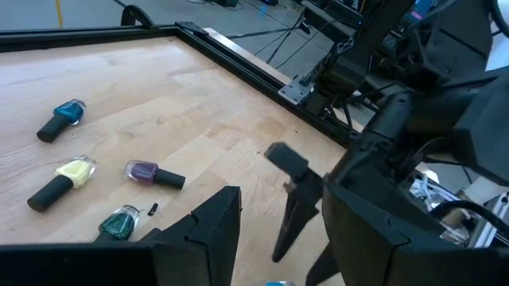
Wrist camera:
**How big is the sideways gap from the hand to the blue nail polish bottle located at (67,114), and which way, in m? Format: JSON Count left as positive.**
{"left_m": 0.219}

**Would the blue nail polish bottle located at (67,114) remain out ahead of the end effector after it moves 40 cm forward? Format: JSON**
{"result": false}

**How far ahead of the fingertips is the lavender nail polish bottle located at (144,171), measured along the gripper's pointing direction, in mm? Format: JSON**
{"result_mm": 149}

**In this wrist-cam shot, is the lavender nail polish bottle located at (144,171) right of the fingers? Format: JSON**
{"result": false}

